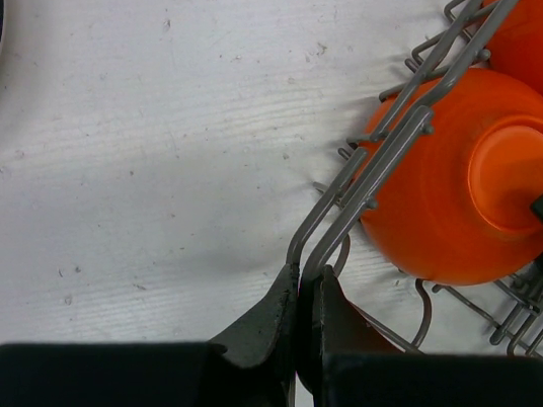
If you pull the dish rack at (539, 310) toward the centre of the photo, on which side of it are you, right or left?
left
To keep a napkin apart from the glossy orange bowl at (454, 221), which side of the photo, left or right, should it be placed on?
left
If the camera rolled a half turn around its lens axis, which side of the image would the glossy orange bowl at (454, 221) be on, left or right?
left
